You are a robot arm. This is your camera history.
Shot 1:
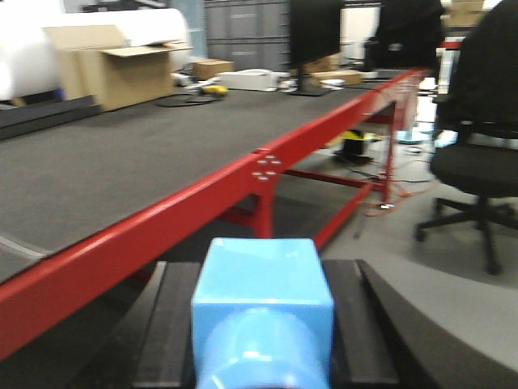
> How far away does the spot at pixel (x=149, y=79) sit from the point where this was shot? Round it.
6 feet
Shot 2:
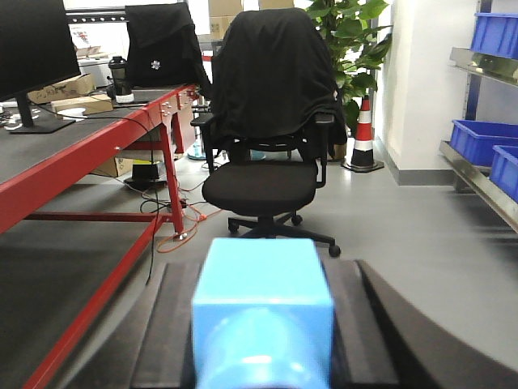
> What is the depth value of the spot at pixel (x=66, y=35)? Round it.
5 feet
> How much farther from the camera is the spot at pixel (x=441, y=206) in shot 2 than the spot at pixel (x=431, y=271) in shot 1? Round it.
2 feet
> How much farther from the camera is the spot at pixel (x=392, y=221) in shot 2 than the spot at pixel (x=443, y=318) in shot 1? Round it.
2 feet
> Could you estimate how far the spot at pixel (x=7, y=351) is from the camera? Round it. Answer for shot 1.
2 feet
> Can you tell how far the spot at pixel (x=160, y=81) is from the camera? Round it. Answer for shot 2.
7 feet
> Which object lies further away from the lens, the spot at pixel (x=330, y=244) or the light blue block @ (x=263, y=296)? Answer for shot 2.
The spot at pixel (x=330, y=244)
